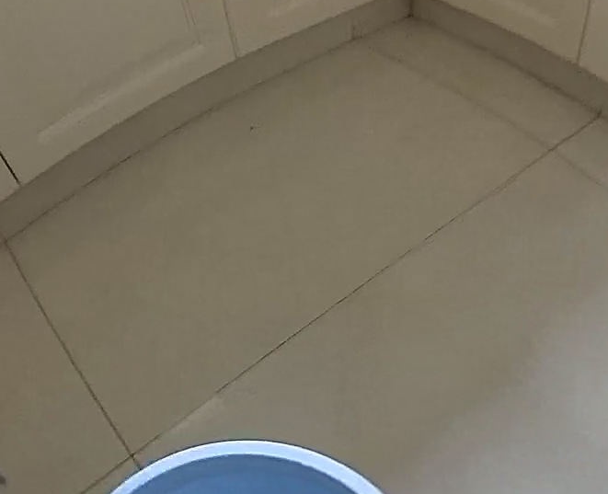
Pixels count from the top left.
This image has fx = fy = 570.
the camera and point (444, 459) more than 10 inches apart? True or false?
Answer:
True.
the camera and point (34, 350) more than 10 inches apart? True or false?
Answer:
True.
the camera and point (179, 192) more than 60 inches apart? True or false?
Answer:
False.
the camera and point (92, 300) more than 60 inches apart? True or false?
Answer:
False.
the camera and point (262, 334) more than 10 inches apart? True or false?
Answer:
True.
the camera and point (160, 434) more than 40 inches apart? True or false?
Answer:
False.
